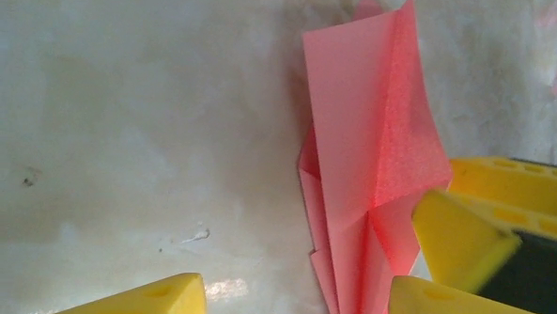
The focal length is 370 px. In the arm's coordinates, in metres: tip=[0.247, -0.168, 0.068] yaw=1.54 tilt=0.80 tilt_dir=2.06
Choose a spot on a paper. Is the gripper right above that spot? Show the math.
Paper: at (372, 154)
Where the gripper would land: (195, 240)
Gap right in the image ≈ 0.086 m
Gap up in the image ≈ 0.029 m
Image right, in the arm's axes = (cos(yaw), sin(yaw)) = (cos(1.54), sin(1.54)) = (0.031, 1.000)
Image up, in the arm's axes = (-sin(yaw), cos(yaw)) = (-1.000, 0.031)
Move = gap right × image right + gap up × image up = 0.086 × (0.031, 1.000) + 0.029 × (-1.000, 0.031) = (-0.026, 0.087) m
Goal = tip + move = (0.247, -0.168) + (-0.026, 0.087) = (0.221, -0.081) m
Length of the move = √((-0.026)² + 0.087²) = 0.091 m
Lined up (within 0.02 m)? 0.091 ≥ 0.02, so no
